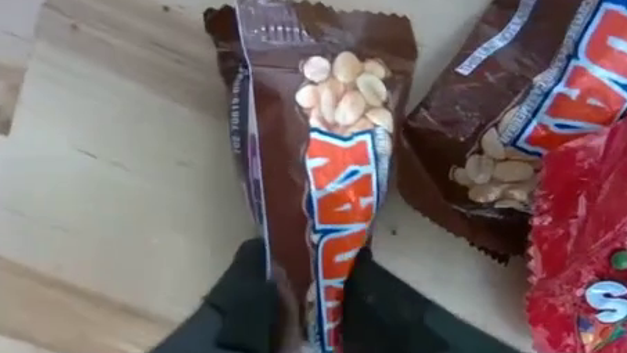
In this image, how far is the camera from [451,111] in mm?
93

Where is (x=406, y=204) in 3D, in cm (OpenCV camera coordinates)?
(2.2, 0.7, 11.3)

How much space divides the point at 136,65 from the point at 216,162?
0.094 ft

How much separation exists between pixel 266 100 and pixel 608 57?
5.9cm

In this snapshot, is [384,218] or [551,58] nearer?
[551,58]

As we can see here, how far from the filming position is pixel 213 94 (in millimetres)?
103

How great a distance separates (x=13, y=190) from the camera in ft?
0.35

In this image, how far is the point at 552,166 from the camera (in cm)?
8.8

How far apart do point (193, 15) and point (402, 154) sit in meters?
0.05

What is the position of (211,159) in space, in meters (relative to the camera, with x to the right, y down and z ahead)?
(-0.025, -0.004, 0.107)

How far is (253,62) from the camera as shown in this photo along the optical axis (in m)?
0.08

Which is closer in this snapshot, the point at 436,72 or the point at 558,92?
the point at 558,92

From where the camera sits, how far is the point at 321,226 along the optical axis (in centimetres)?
8.4

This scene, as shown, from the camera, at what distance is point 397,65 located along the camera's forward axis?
0.09 meters

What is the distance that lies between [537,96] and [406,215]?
1.60 inches

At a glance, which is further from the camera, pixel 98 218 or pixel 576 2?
pixel 98 218

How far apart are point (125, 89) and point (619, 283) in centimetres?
12.1

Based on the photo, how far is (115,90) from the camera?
4.00 inches

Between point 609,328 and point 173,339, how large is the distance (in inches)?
4.03

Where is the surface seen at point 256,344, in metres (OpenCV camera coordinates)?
(-0.008, 0.023, 0.061)

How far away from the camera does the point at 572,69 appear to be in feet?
0.27
